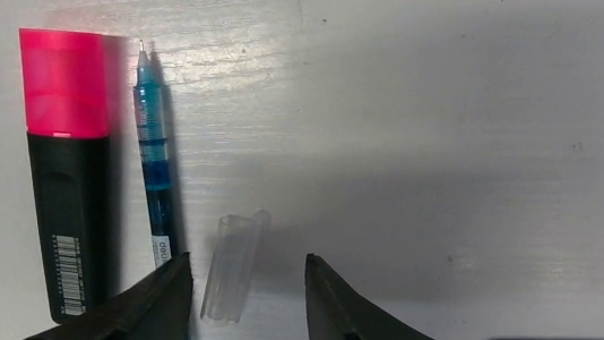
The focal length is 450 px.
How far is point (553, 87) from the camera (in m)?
0.133
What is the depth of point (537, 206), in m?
0.143
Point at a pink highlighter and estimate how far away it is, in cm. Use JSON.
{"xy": [65, 62], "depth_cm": 13.5}
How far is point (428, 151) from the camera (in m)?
0.143
